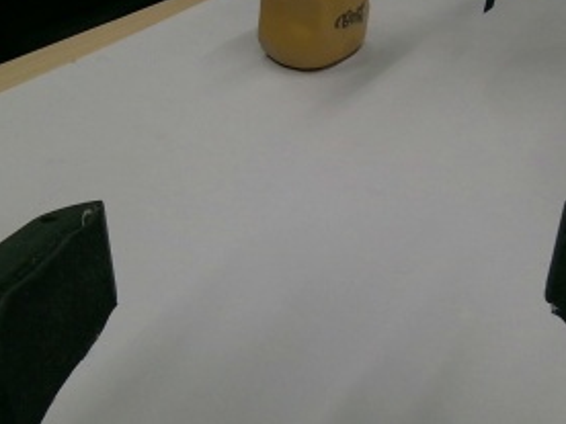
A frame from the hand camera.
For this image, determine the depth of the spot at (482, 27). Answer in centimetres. From where the picture was taken, the spot at (482, 27) is about 36.5 centimetres away.
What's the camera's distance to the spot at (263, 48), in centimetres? In this image, the depth of the spot at (263, 48) is roughly 33.5 centimetres.
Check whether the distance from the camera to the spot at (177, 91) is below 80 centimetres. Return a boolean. true
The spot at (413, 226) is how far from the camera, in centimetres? The camera sees the spot at (413, 226) at a depth of 20.9 centimetres.
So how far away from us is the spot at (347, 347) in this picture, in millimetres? The distance from the camera to the spot at (347, 347) is 166 millimetres.
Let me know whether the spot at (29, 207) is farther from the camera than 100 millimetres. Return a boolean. true
